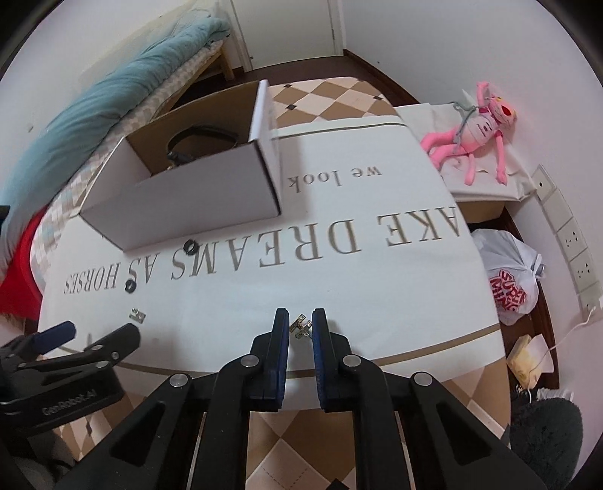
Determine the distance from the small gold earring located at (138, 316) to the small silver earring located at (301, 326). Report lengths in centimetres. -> 14cm
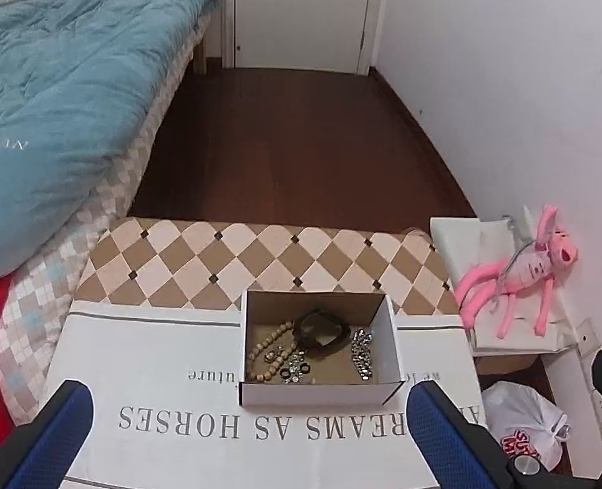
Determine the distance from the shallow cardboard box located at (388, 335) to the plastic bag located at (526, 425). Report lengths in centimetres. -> 59cm
